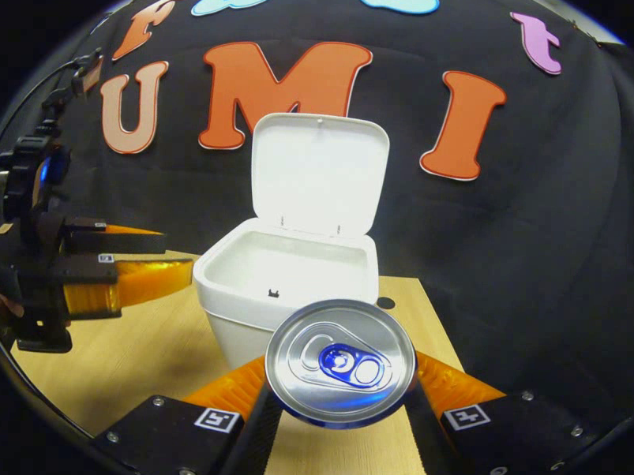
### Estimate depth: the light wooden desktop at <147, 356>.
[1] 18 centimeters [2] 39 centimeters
[2]

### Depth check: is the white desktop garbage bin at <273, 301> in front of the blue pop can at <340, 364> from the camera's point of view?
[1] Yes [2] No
[2]

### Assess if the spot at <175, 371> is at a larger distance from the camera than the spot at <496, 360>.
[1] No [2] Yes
[1]

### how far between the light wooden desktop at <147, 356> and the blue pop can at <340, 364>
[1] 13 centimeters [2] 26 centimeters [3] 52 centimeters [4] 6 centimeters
[3]

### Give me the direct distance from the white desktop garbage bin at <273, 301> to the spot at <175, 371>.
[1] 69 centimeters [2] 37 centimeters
[2]

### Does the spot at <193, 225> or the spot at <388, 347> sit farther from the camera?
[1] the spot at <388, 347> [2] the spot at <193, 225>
[2]

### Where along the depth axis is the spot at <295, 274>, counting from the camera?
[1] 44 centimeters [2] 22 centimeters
[1]

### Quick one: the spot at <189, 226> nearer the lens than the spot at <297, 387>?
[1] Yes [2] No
[2]

